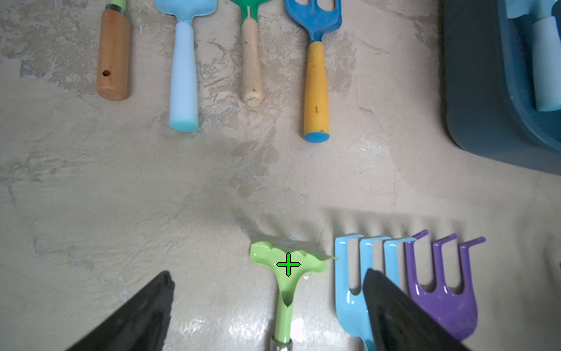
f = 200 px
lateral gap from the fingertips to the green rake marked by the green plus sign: 0.6 inches to the right.
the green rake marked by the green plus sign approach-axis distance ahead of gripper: 2.4 inches.
